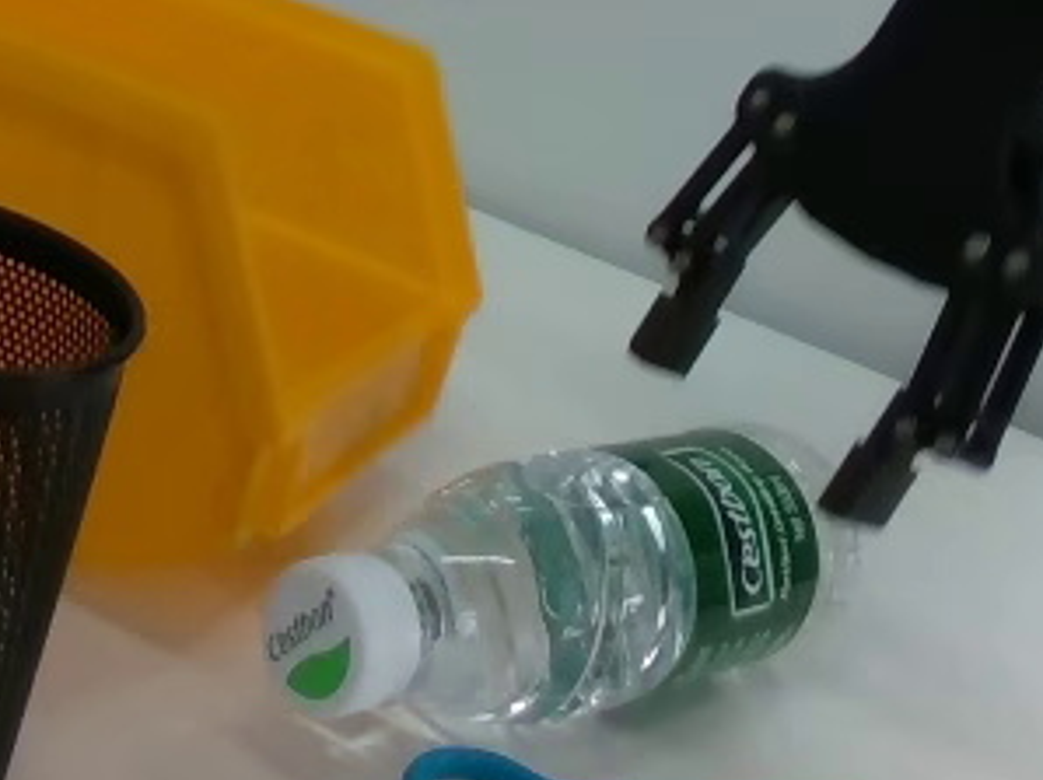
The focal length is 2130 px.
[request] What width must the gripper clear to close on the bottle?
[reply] 5.7 centimeters
